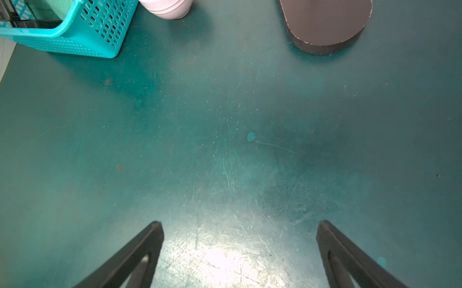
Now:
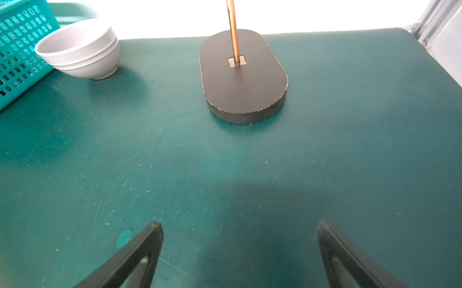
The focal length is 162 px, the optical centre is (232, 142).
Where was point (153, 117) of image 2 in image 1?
[242, 53]
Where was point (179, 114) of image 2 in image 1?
[264, 48]
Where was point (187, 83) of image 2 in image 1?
[264, 15]
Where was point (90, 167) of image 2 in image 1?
[209, 96]
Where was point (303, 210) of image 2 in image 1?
[372, 118]
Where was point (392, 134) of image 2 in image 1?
out of view
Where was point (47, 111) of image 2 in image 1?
[153, 53]
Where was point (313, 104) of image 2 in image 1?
[393, 30]
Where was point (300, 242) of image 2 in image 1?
[368, 136]
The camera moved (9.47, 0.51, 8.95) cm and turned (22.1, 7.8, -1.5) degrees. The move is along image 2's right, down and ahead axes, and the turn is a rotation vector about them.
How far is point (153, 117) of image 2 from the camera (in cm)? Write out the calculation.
In image 1: (242, 53)
Lens distortion: small, but non-square pixels can throw off triangulation
Depth by eye ≈ 23.8 cm
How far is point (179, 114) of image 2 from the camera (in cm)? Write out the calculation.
In image 1: (264, 48)
Lens distortion: small, but non-square pixels can throw off triangulation
Depth by eye ≈ 23.7 cm
